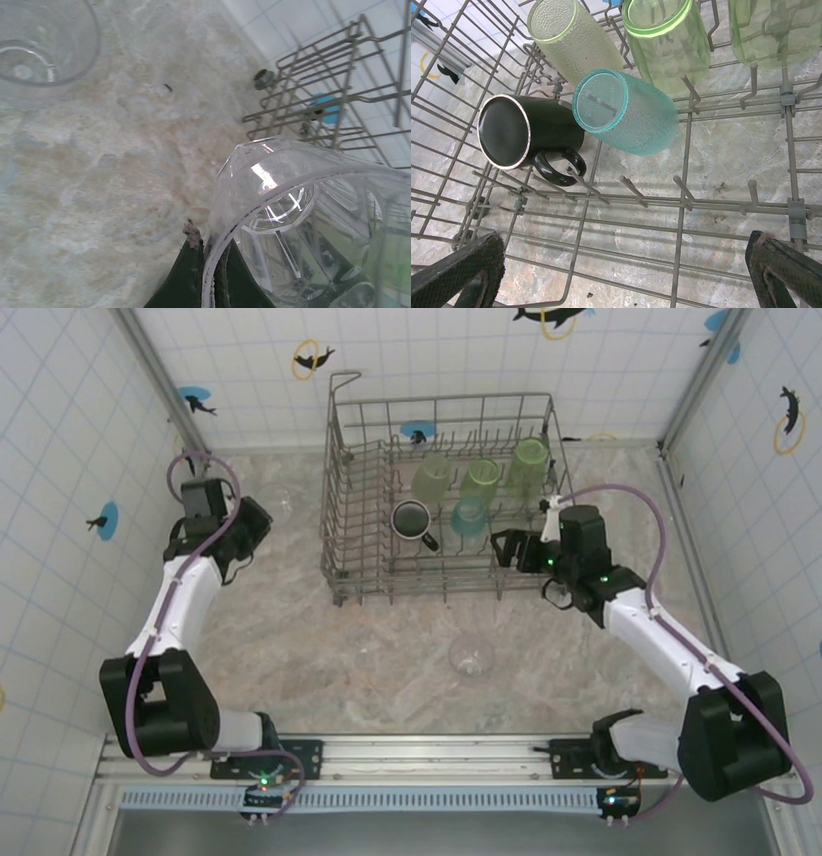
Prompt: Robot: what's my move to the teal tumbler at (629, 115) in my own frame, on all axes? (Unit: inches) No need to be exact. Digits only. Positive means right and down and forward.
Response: (0, -1, 5)

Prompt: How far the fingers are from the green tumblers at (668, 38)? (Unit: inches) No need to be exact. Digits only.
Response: 7

